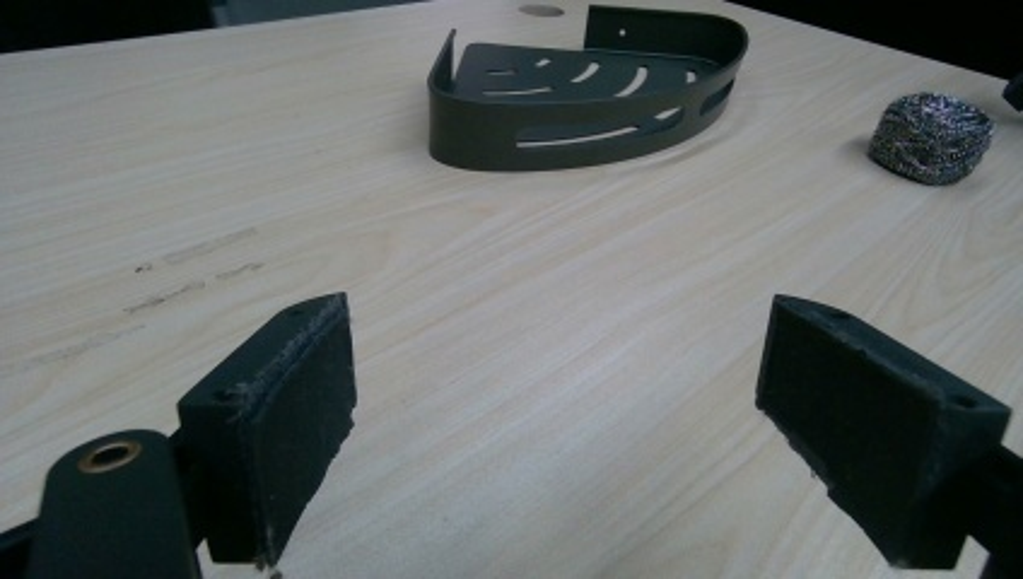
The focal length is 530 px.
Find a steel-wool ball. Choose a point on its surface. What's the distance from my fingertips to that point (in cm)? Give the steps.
Where the fingertips would meet: at (556, 324), depth ≈ 11.4 cm
Steel-wool ball: at (930, 119), depth ≈ 31.1 cm
Forward = object depth - fingertip depth = 31.1 - 11.4 = 19.7 cm
Right of the fingertips ≈ 24.1 cm
Down from the fingertips ≈ -11.0 cm
Distance = sqrt(forward^2 + right^2 + down^2) = sqrt(19.7^2 + 24.1^2 + (-11.0)^2) = 33.0 cm
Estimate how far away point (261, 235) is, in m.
0.246
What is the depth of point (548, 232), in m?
0.262
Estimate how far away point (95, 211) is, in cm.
25.3
